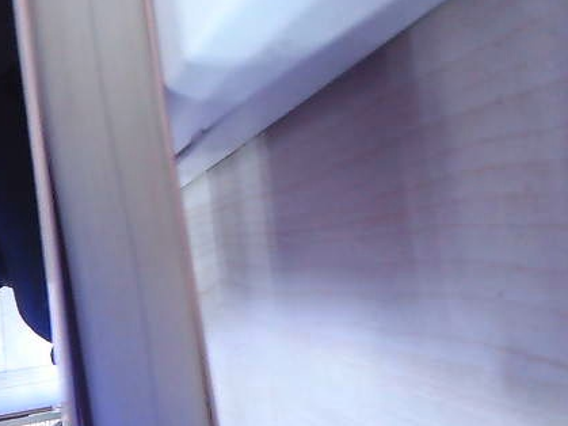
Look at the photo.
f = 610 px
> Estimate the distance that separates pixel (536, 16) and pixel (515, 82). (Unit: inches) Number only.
0.4
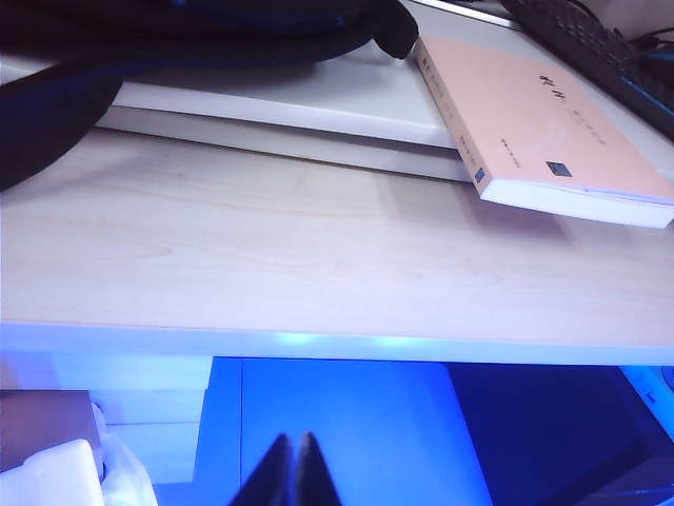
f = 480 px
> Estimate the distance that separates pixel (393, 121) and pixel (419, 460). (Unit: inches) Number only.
33.2
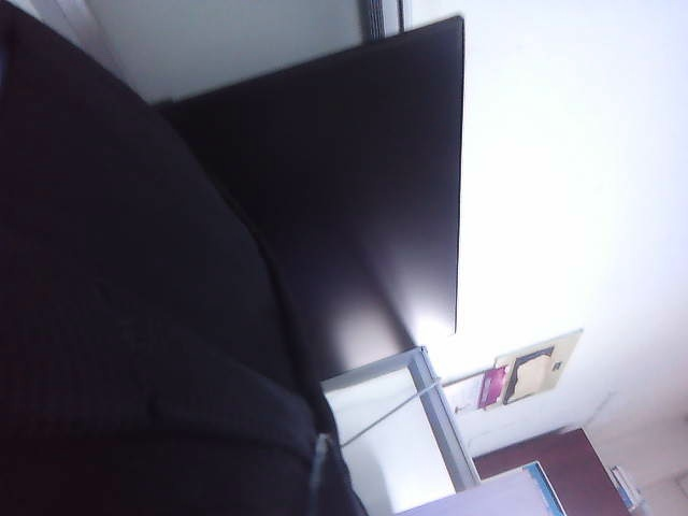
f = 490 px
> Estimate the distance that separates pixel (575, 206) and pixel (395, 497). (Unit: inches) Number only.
24.5
